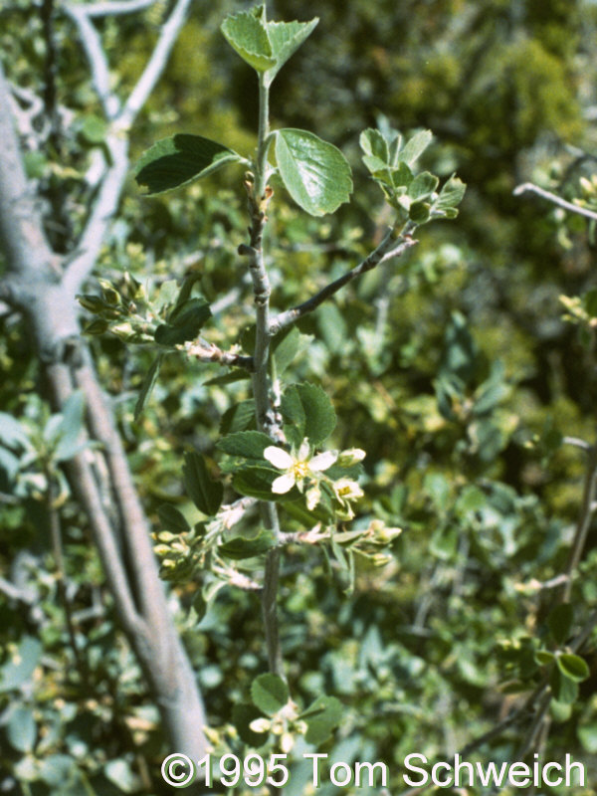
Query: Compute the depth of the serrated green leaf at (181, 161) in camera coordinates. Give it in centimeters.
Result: Roughly 26.8 cm from the viewpoint.
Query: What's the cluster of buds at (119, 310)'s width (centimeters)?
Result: About 1.5 cm, judging by the image.
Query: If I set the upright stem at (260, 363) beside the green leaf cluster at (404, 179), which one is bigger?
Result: The upright stem is physically larger.
